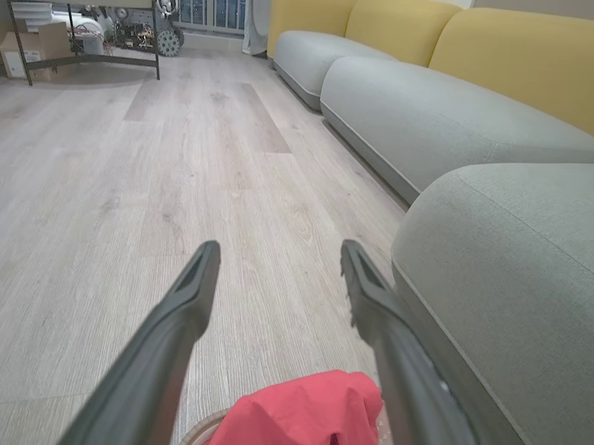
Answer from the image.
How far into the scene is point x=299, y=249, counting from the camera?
0.82 meters
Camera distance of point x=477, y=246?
0.47 meters
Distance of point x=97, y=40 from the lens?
2.07 meters
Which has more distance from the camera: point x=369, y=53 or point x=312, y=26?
Point x=312, y=26
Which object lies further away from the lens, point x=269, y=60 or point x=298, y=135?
Point x=269, y=60
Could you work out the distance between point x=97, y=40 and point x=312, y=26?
1.68 meters
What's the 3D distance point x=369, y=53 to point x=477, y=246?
1.59 meters
